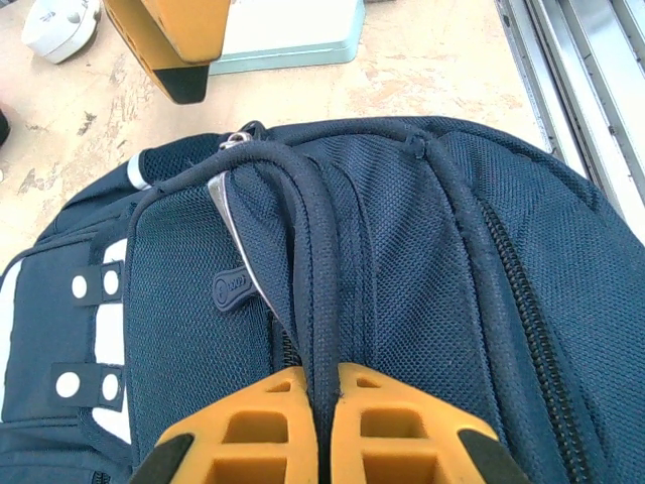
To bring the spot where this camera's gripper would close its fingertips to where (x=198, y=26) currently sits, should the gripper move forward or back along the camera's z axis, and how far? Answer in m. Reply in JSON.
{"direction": "forward", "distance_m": 0.035}

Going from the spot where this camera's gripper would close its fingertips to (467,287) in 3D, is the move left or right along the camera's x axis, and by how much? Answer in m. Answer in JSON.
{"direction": "right", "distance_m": 0.036}

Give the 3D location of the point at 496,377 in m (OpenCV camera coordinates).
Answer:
(0.042, 0.032, 0.094)

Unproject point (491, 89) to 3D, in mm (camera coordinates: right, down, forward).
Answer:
(126, -112, 287)

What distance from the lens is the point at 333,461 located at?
56mm

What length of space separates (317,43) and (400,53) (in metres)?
0.070

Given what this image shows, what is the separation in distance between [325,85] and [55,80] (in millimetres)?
388

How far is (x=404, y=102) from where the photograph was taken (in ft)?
1.013

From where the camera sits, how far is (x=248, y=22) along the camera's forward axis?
37.2 centimetres

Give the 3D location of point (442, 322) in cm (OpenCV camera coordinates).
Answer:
(3.2, 2.1, 10.2)

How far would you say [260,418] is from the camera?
7.1cm

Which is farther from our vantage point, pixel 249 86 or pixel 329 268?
pixel 249 86

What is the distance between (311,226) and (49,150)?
0.487 m

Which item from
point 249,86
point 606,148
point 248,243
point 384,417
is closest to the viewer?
point 384,417

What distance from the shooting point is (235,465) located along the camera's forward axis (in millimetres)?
59

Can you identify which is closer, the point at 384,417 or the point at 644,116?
the point at 384,417

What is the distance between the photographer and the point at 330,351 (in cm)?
7.9

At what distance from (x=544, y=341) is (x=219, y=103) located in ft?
1.166

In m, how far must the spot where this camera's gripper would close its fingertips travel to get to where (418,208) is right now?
0.057

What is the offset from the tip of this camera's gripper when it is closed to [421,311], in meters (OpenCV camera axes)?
(0.026, -0.016, 0.012)

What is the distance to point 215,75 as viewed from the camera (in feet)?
1.294

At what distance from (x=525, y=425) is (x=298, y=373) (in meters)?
0.054

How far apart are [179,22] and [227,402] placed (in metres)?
0.116

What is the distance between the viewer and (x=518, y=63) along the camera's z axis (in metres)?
0.291

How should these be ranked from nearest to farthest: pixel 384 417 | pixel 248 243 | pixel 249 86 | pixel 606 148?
pixel 384 417 → pixel 248 243 → pixel 606 148 → pixel 249 86

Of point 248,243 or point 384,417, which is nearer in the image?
point 384,417

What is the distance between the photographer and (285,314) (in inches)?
3.76
